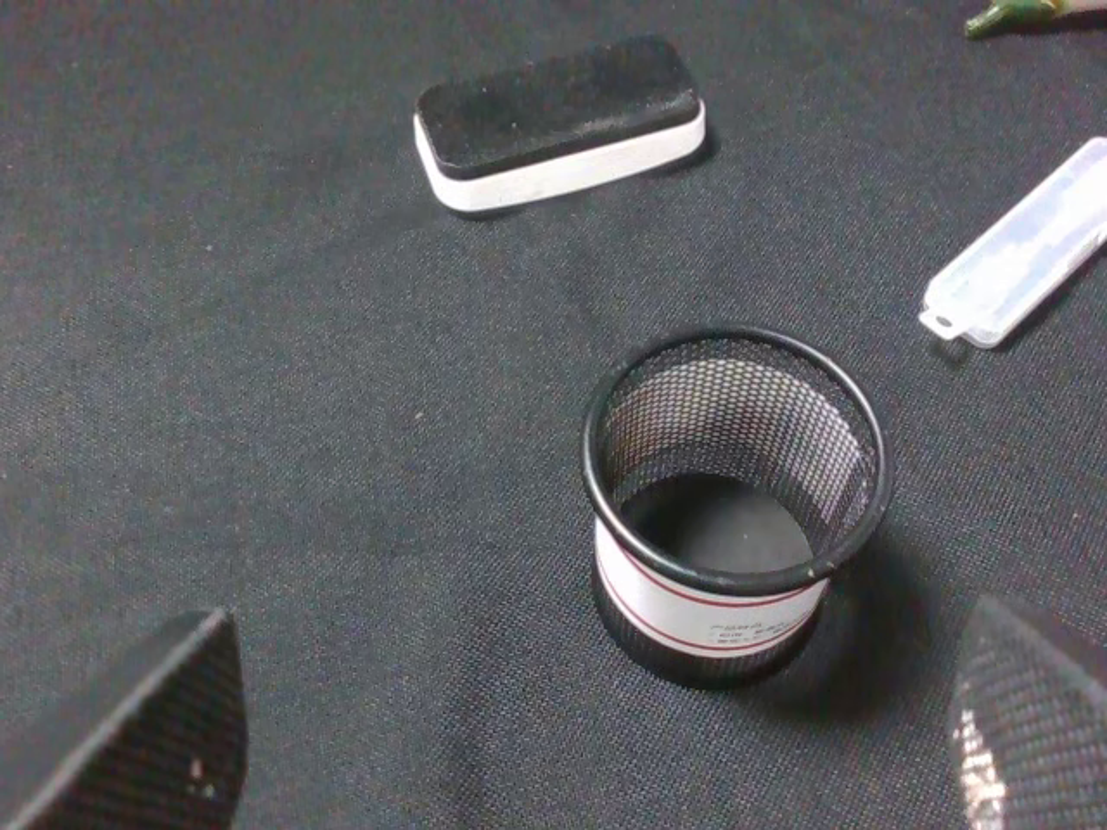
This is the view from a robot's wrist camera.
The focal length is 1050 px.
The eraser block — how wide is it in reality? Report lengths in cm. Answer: Approximately 6.2 centimetres.
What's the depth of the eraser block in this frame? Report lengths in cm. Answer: 46.1 centimetres.
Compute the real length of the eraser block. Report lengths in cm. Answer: 12.5 centimetres or so.
